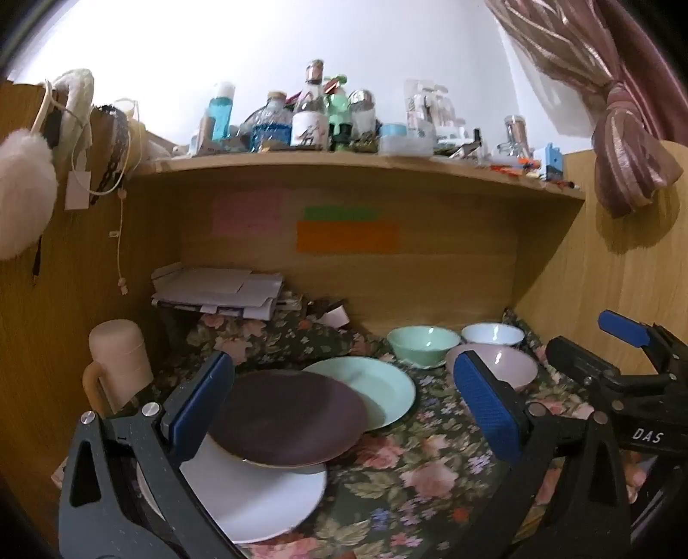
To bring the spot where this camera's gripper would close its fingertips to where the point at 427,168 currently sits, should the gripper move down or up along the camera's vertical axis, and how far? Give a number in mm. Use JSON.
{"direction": "up", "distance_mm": 164}

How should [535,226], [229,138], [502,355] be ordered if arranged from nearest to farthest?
[229,138], [502,355], [535,226]

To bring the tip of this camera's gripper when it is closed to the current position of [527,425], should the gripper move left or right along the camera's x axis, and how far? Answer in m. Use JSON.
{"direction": "right", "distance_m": 0.053}

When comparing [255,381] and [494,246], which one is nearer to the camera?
[255,381]

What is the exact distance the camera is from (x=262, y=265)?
511 millimetres

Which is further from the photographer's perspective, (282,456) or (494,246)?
(494,246)

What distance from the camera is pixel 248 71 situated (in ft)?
1.367

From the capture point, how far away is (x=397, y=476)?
21.6 centimetres

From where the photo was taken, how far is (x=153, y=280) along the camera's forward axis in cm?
37.3

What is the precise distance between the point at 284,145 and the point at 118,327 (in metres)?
0.308

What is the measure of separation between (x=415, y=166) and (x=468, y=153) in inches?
3.83

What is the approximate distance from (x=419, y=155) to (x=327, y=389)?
0.318 m

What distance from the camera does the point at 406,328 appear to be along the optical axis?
0.546 meters

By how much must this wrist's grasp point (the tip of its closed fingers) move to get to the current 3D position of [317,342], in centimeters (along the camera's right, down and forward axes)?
(-4.0, 7.2, 29.4)

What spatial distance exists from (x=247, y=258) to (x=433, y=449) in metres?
0.459

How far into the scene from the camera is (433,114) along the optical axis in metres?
0.403

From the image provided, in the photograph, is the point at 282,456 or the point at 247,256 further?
the point at 247,256

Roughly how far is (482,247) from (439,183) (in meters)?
0.226

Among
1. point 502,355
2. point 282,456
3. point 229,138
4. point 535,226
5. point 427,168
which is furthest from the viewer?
point 535,226

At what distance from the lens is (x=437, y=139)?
0.401 meters

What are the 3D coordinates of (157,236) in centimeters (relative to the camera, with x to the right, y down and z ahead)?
(-32.7, -7.3, 38.4)

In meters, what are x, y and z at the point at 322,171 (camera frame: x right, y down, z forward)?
(-0.026, -0.138, 0.326)

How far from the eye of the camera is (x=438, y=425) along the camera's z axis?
0.296 meters

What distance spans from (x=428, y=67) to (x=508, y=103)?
0.687 ft

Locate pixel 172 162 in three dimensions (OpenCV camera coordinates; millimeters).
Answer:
(-214, -145, 262)

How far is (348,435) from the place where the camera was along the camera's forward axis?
253 millimetres

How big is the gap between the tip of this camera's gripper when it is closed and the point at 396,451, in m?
0.219
